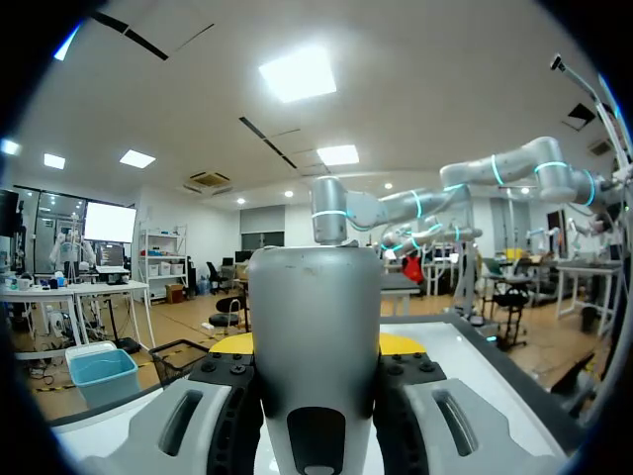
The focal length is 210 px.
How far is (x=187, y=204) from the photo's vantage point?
4443 mm

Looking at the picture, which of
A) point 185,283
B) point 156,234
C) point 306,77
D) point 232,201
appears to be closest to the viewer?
point 306,77

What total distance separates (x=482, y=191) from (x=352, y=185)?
340.0 cm

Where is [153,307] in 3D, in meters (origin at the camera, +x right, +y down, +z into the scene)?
(-3.161, 1.177, 2.884)

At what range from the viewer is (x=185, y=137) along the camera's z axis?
84.67 inches

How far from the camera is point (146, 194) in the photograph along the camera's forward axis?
336.0cm

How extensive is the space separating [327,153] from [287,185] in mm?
1495

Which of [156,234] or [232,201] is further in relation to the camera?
[232,201]

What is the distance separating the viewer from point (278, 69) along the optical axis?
1.29 m

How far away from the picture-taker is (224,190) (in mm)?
4412

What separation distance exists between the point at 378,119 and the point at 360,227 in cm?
226.2

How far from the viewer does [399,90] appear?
1617 mm

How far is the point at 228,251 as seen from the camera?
568.1 centimetres

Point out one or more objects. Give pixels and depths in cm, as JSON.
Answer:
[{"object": "probe", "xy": [315, 327], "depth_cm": 6.5}]

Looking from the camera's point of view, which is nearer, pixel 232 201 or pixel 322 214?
pixel 322 214

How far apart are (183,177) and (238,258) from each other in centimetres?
280.8

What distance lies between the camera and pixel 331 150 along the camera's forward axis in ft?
9.96

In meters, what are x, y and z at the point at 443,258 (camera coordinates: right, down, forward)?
(2.759, 0.313, 4.155)
